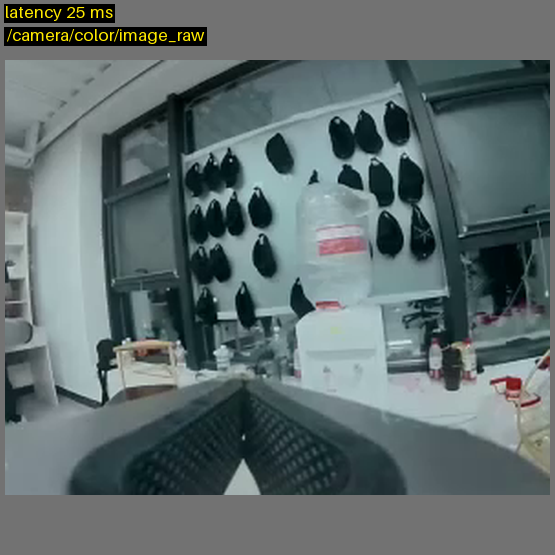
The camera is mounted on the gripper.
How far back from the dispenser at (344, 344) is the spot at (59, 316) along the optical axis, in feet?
about 3.9 ft

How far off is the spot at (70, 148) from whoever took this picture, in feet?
about 6.4 ft

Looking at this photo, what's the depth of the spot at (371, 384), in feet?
about 3.0 ft

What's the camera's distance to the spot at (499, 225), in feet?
about 3.9 ft

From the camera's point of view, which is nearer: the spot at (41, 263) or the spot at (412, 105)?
the spot at (412, 105)

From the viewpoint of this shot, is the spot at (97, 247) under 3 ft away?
no

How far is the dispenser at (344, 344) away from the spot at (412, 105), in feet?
about 4.3 ft

